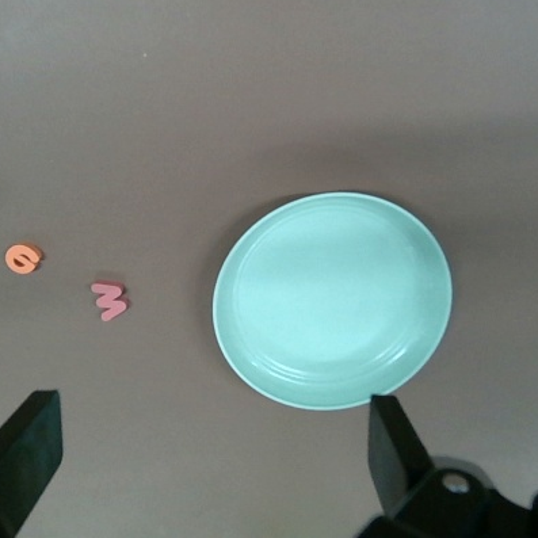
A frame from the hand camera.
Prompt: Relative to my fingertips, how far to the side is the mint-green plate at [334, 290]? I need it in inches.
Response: right by 3.2 inches

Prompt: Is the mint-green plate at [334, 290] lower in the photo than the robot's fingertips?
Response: no

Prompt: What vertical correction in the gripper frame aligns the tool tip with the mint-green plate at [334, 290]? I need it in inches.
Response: down by 1.5 inches

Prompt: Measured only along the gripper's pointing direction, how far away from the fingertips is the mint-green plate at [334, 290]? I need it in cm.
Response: 28.5 centimetres

